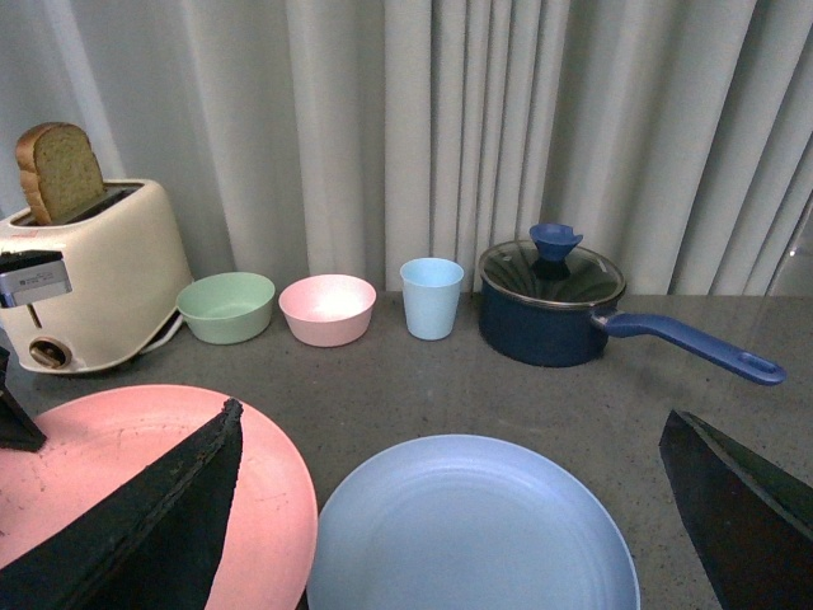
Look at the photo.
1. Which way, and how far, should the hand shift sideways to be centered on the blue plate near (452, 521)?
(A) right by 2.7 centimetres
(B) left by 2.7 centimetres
A
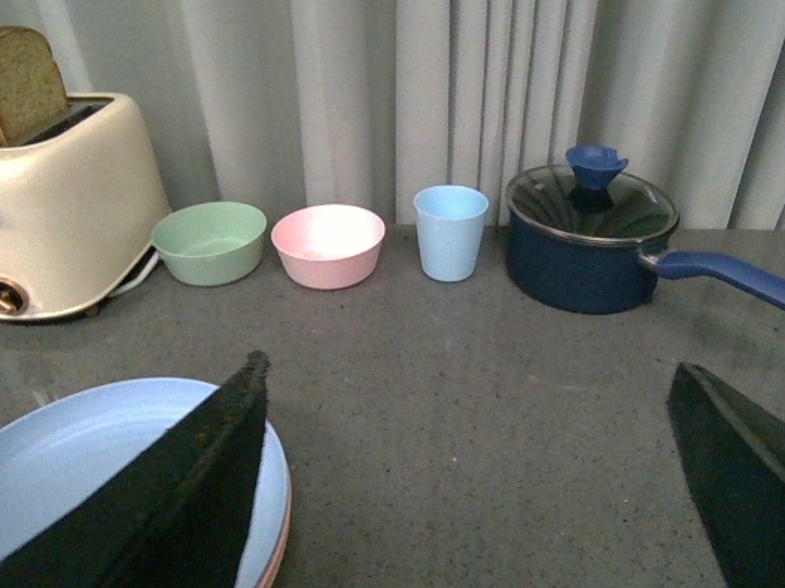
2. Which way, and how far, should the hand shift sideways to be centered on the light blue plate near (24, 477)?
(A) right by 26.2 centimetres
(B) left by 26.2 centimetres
B
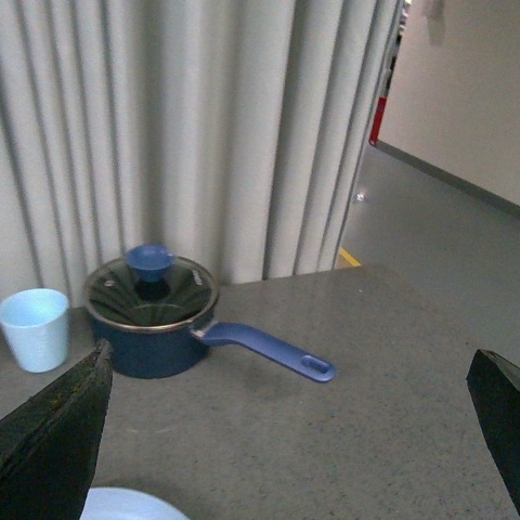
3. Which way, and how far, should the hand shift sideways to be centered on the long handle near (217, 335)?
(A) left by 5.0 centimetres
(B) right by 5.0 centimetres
A
